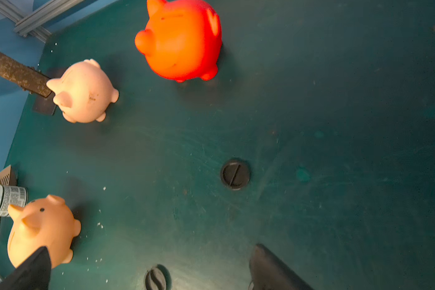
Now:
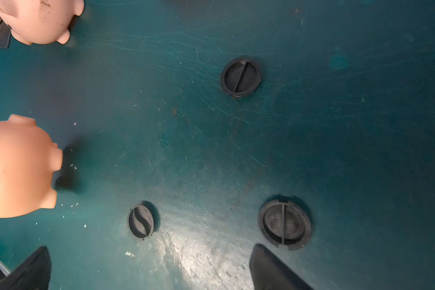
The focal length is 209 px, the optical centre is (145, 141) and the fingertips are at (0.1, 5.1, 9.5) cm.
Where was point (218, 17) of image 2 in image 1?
[219, 125]
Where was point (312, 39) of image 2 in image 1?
[284, 155]
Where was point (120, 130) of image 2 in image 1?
[141, 200]
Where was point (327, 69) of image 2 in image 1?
[295, 179]
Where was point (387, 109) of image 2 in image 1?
[337, 216]
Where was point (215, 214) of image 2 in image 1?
[216, 283]
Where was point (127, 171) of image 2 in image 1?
[146, 236]
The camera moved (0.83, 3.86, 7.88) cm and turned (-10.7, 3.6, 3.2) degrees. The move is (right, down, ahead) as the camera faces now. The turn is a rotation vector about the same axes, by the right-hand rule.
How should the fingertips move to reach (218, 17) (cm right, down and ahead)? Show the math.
Match in image 1: (219, 125)
Lens distortion: small, but non-square pixels can throw off triangulation
Depth ≈ 21.9 cm
Right of the camera ≈ 7.7 cm
Down from the camera ≈ -12.1 cm
From the fingertips = (right, down, depth) - fingertips = (7.7, -12.1, 21.9) - (0.1, 5.1, 9.5) = (7.6, -17.2, 12.4) cm
Would the fingertips close on that exact spot? no
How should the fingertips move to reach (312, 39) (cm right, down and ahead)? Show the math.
Match in image 1: (284, 155)
Lens distortion: small, but non-square pixels can throw off triangulation
Depth ≈ 17.4 cm
Right of the camera ≈ 13.9 cm
Down from the camera ≈ -7.9 cm
From the fingertips = (right, down, depth) - fingertips = (13.9, -7.9, 17.4) - (0.1, 5.1, 9.5) = (13.8, -13.0, 7.9) cm
Would the fingertips close on that exact spot? no
